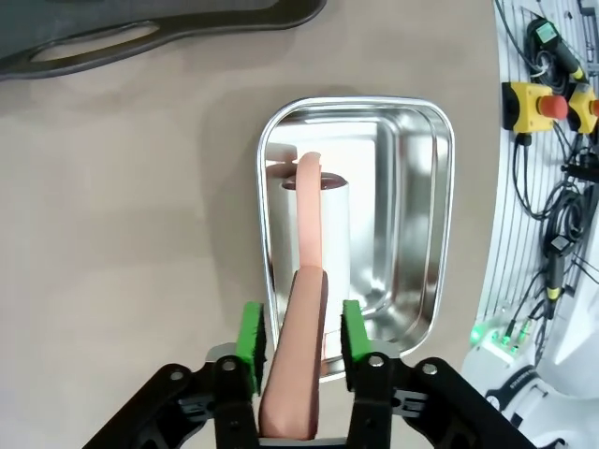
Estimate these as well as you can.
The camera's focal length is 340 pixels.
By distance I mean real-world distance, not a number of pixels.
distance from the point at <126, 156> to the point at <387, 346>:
0.184 meters.
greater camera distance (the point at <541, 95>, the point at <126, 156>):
The point at <541, 95>.
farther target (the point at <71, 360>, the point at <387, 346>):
The point at <71, 360>.
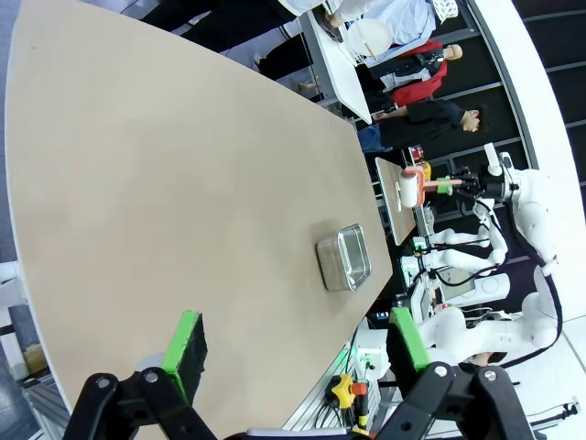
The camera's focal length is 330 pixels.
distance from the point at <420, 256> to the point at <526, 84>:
3.503 meters.
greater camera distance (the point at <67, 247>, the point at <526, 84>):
The point at <526, 84>.
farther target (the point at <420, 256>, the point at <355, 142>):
The point at <420, 256>.
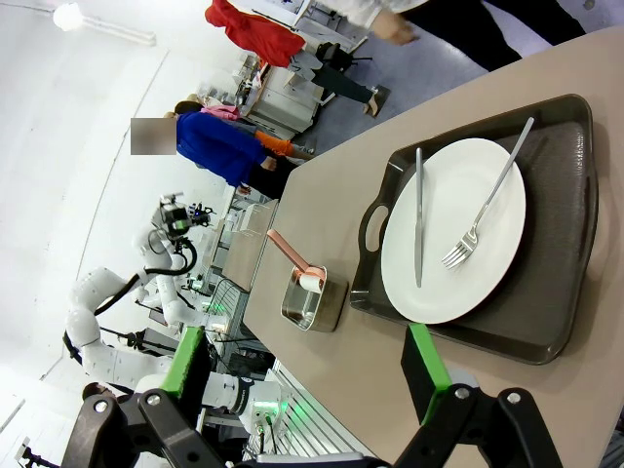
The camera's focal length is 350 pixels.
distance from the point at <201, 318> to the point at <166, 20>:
4.176 meters.
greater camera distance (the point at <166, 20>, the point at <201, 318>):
The point at <166, 20>.
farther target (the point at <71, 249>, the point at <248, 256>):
The point at <71, 249>.
